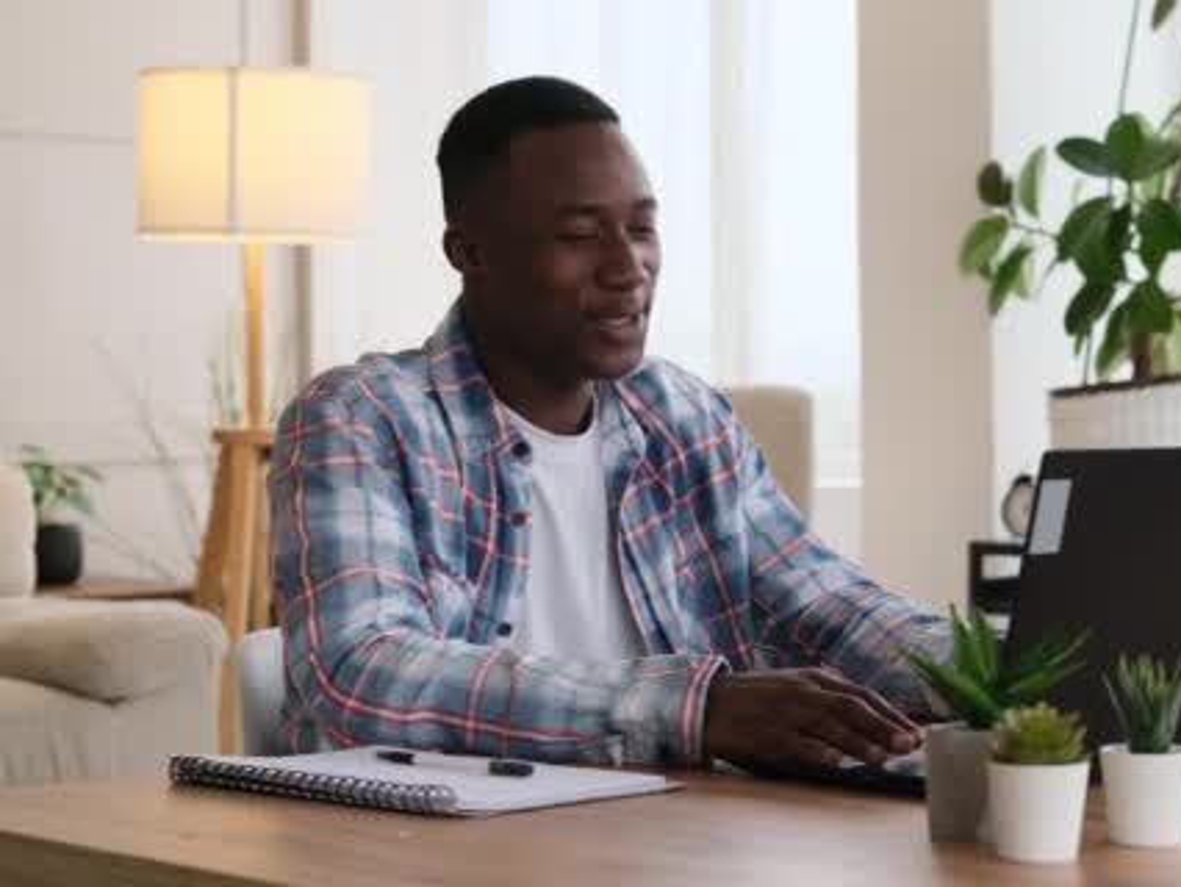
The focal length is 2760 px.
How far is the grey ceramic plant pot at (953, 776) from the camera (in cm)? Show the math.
Edges: (958, 722), (953, 844)
Real size ~ 7.3 cm
Apparent size = sqrt((958 - 953)**2 + (844 - 722)**2) = 122 px
Distance from the camera = focal length * real size / apparent size = 2760 * 7.3 / 122 = 165.1 cm
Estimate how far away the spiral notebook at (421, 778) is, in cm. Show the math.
Edges: (174, 755), (624, 797)
Real size ~ 30.8 cm
Apparent size = sqrt((624 - 174)**2 + (797 - 755)**2) = 452 px
Distance from the camera = focal length * real size / apparent size = 2760 * 30.8 / 452 = 188.1 cm
